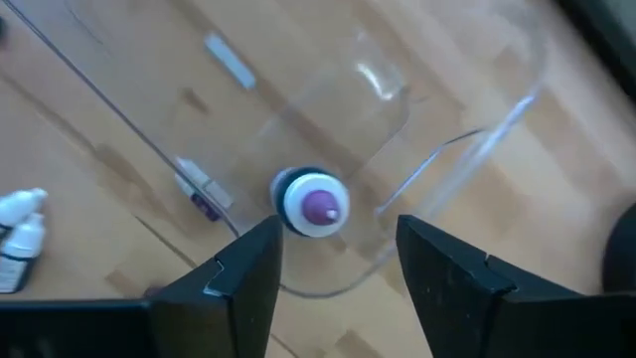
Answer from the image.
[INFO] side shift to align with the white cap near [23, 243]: left 18.9cm
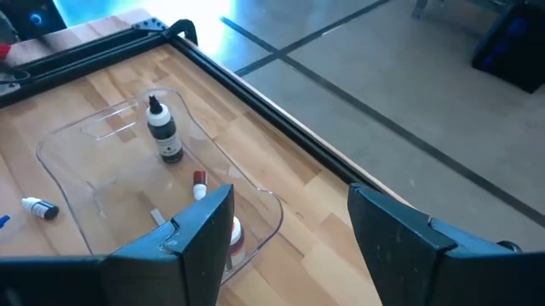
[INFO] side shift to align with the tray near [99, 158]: left 27.3cm
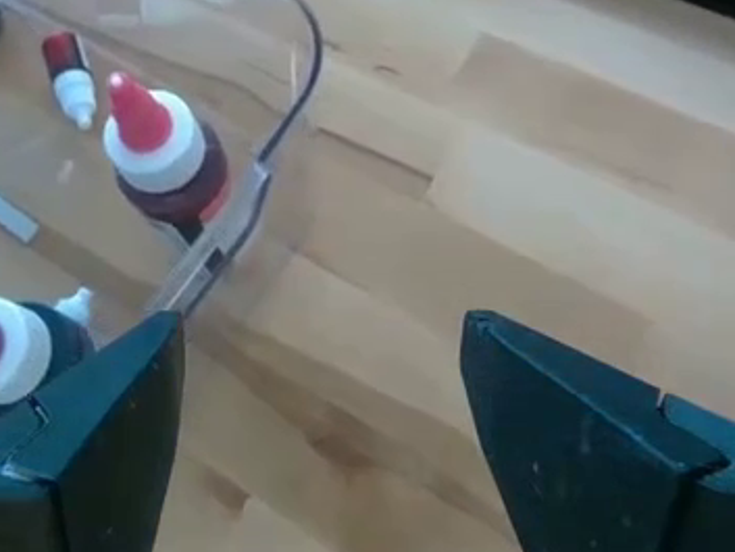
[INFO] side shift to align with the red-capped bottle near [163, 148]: left 4.1cm
